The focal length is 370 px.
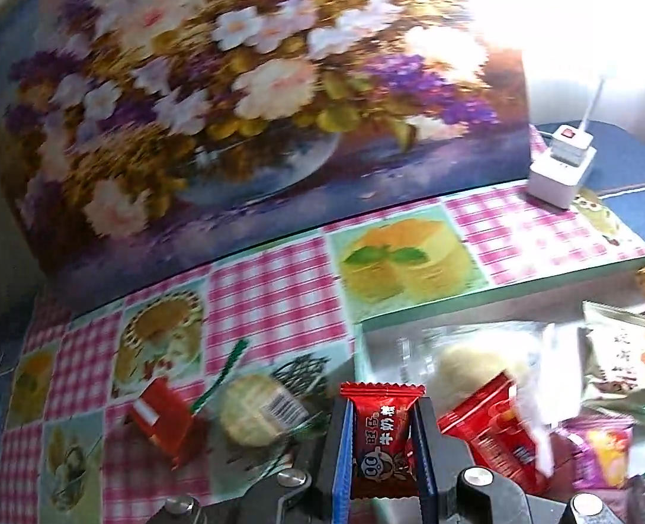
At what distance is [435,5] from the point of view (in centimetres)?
26.8

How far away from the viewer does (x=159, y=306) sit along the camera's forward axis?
366 millimetres

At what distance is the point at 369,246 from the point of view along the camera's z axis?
0.337 meters

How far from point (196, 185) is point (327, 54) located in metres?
0.175

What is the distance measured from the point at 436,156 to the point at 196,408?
1.026 ft

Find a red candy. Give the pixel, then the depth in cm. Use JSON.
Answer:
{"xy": [383, 442], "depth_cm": 10.1}

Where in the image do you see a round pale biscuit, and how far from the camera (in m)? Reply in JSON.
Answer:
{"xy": [256, 410], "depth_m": 0.223}

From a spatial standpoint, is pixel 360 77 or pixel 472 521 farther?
pixel 360 77

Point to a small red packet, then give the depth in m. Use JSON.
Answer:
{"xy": [158, 423], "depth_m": 0.239}

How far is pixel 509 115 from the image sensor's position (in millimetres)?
321

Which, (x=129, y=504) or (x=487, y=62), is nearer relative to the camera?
(x=129, y=504)

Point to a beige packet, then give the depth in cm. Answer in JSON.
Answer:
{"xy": [620, 365], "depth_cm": 17.1}

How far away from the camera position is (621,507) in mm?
104

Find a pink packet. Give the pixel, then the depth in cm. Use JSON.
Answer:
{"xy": [596, 451], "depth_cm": 12.8}

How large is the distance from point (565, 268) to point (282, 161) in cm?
27.5

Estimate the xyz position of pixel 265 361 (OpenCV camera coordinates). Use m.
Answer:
(-0.046, 0.078, 0.280)

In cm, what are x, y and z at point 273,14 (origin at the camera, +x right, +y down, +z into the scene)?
(-5.2, -22.5, 27.3)

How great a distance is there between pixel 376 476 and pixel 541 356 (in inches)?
5.73

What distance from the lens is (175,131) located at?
0.319 m

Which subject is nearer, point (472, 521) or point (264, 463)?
point (472, 521)

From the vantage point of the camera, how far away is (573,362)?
0.202 meters

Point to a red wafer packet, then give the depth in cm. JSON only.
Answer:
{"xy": [490, 430], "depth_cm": 14.8}

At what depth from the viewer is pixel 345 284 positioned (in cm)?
31.3
